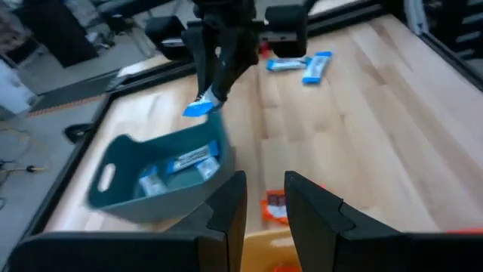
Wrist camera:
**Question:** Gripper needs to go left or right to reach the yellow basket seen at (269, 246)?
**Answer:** right

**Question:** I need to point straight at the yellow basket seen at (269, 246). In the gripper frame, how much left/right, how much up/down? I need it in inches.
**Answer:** 0.5 in to the right, then 4.7 in down

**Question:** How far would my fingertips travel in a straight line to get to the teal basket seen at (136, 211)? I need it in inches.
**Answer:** ~10.8 in

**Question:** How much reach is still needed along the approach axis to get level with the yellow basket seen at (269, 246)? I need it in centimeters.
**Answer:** ~8.6 cm

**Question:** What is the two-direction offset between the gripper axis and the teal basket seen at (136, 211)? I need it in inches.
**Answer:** 6.0 in to the left, then 5.8 in down

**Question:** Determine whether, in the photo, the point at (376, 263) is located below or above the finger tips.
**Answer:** below

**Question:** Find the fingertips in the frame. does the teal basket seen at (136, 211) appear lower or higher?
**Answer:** lower

